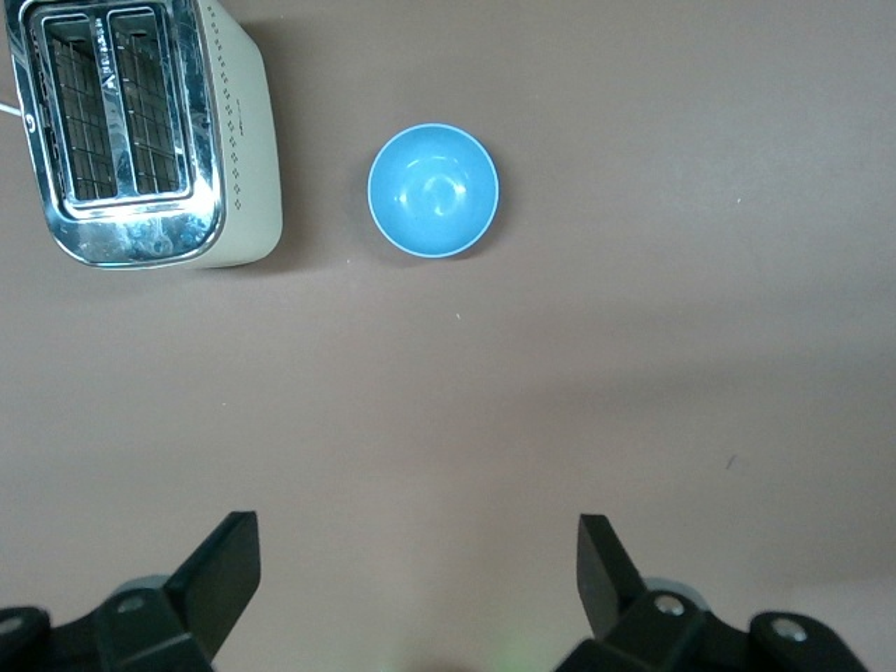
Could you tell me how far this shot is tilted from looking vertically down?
8°
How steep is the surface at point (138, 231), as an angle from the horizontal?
2°
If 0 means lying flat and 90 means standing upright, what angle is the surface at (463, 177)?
23°
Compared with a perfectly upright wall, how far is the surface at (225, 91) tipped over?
3°
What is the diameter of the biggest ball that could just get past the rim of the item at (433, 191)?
124 mm
